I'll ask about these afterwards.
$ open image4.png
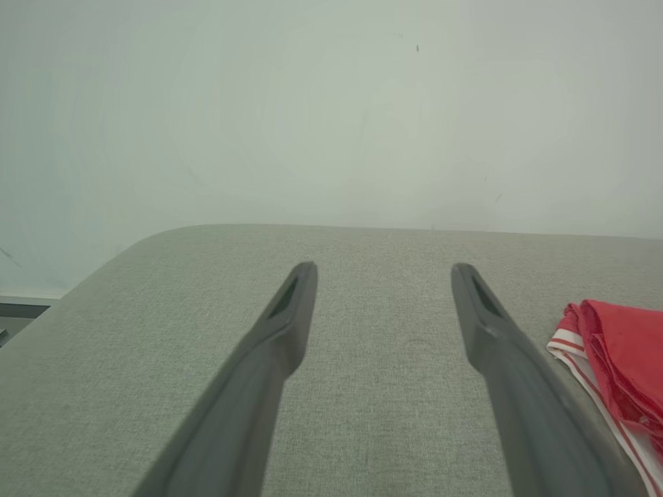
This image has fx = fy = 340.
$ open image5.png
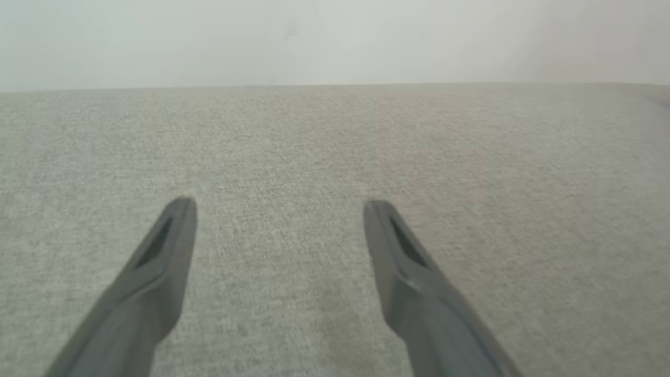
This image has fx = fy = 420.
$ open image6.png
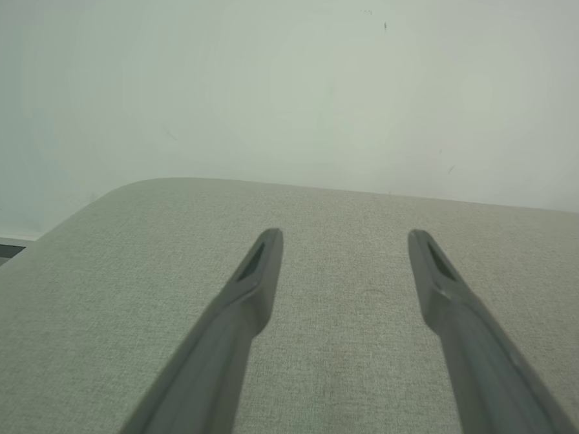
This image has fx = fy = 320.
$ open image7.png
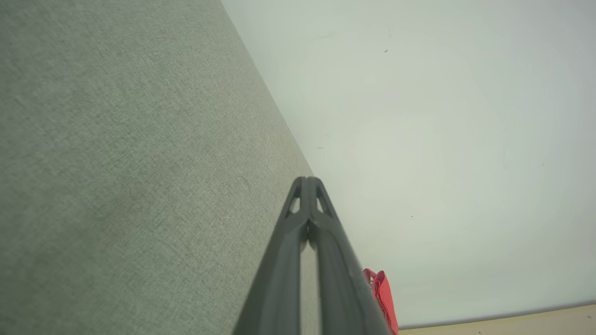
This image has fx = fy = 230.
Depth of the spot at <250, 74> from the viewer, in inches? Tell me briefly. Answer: Looks like 15.4 inches.
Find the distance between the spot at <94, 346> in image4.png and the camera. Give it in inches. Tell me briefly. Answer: It's roughly 11.7 inches from the lens.
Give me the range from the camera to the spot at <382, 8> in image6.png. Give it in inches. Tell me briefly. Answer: Depth: 20.9 inches.
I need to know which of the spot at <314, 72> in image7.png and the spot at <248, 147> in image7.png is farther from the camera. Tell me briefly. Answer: The farther one is the spot at <314, 72> in image7.png.
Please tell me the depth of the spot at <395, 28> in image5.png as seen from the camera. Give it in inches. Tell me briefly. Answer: 20.9 inches.
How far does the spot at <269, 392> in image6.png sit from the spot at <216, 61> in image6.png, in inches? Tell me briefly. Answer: roughly 22.9 inches
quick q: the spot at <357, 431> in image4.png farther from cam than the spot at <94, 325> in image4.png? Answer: Nope.
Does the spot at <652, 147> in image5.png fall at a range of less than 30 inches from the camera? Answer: Yep.
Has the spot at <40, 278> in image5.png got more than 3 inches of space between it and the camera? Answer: Yep.
